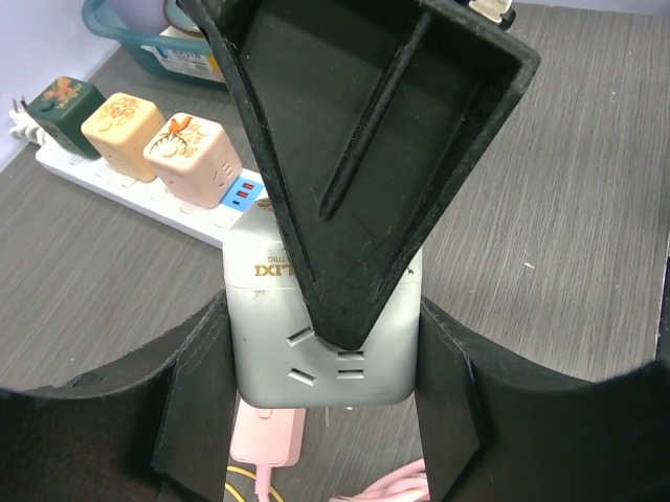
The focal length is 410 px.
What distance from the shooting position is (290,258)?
0.345 ft

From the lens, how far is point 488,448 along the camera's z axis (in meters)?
0.07

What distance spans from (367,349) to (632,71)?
0.48m

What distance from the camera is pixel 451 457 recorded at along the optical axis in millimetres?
92

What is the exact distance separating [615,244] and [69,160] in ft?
1.78

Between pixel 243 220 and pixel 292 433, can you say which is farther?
pixel 292 433

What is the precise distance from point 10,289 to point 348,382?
445 mm

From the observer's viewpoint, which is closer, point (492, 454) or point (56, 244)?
point (492, 454)

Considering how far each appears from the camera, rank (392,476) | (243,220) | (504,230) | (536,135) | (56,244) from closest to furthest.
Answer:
(243,220) → (392,476) → (504,230) → (536,135) → (56,244)

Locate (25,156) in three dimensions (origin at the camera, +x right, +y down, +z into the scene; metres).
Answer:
(-0.390, -0.122, 0.510)

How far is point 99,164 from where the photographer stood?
43.5 centimetres

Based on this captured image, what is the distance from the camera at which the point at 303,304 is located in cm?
11.3

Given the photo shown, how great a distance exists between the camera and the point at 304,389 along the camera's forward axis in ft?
0.39

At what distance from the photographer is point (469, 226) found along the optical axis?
14.37 inches

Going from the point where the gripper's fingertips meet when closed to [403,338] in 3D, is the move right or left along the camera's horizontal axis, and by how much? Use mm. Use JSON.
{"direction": "right", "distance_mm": 23}

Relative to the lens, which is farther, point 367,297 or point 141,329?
point 141,329

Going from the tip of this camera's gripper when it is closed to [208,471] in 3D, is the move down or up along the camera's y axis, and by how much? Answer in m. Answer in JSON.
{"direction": "down", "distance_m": 0.036}

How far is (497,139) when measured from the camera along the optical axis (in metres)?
0.41

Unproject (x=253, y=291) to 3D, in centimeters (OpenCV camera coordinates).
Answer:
(-2.2, 1.0, 11.2)

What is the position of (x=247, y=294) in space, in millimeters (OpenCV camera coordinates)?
(-24, 11, 112)

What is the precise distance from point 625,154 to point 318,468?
38.1 cm

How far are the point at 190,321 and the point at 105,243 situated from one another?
370 millimetres

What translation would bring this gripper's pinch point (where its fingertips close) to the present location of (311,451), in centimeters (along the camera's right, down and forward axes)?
(-1.4, 12.6, 14.7)

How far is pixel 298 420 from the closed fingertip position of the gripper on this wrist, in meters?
0.17

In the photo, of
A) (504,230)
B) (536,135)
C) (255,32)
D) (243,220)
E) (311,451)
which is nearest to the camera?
(255,32)

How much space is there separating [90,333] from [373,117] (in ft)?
1.25

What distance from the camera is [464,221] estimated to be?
368 millimetres
